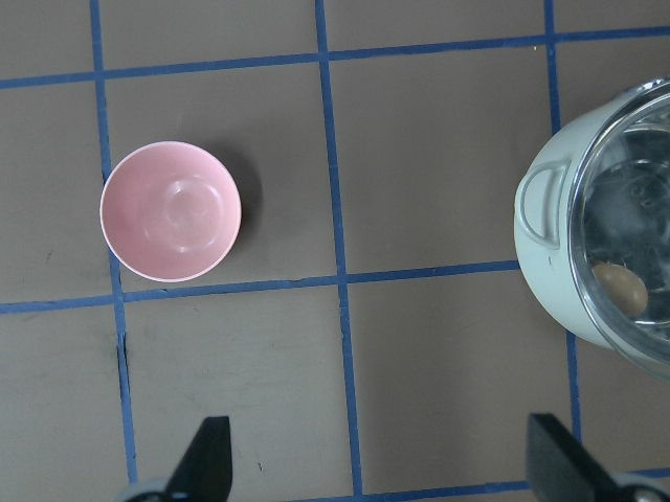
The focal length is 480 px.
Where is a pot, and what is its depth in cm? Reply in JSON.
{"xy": [608, 261], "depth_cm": 48.6}
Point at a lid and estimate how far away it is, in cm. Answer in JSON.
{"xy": [620, 196], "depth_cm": 48.4}
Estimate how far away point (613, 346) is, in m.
0.402
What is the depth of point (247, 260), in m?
0.519
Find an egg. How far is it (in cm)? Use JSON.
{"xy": [624, 288], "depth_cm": 44.3}
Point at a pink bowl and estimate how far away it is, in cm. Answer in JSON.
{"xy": [171, 208], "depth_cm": 51.2}
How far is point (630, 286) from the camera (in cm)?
44.2
